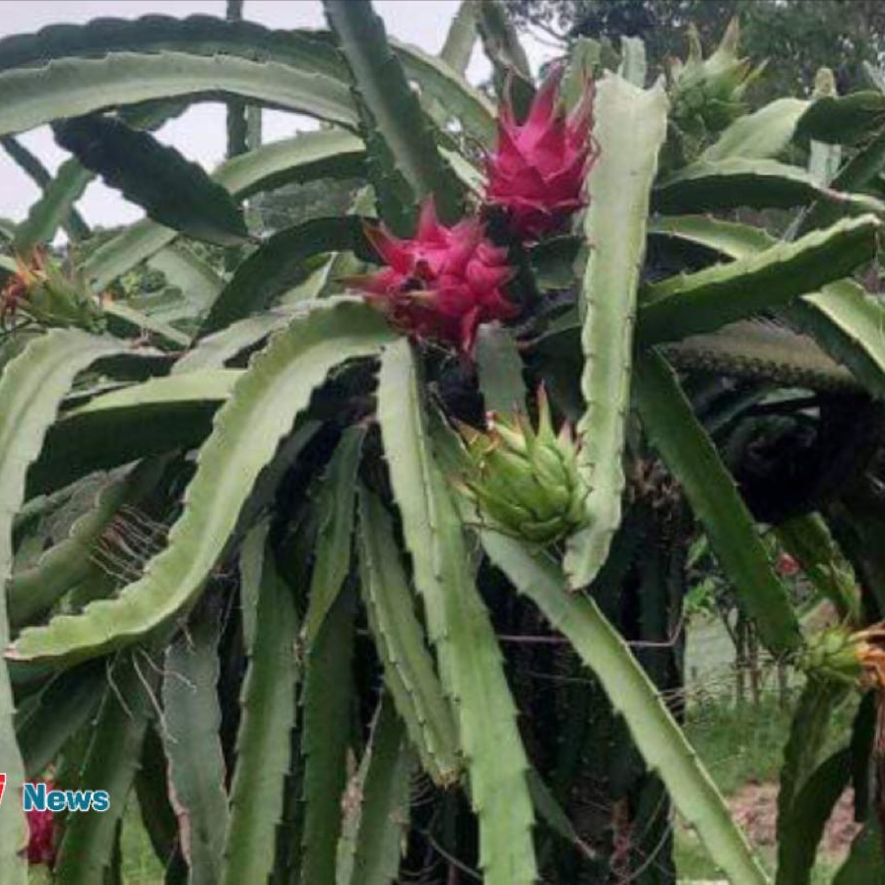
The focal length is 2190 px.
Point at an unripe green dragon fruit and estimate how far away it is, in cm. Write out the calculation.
Position in the image: (526, 475)
Endpoints: (491, 414), (560, 538)
Size in pixels = √((560 - 491)² + (538 - 414)²) = 142 px
Actual size ≈ 9.2 cm
Depth = focal length · actual size / size in pixels = 2190 · 9.2 / 142 = 141.9 cm
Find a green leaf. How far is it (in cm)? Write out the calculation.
Position in the image: (612, 301)
Endpoints: (584, 585), (626, 84)
Size in pixels = √((626 - 584)² + (585 - 84)²) = 503 px
Actual size ≈ 35.3 cm
Depth = focal length · actual size / size in pixels = 2190 · 35.3 / 503 = 153.7 cm
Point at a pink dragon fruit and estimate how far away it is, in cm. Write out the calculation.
Position in the image: (541, 162)
Endpoints: (521, 238), (562, 70)
Size in pixels = √((562 - 521)² + (238 - 70)²) = 173 px
Actual size ≈ 13.2 cm
Depth = focal length · actual size / size in pixels = 2190 · 13.2 / 173 = 167.1 cm
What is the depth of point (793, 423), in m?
1.97
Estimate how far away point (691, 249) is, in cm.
177.1
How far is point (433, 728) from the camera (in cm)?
148.3
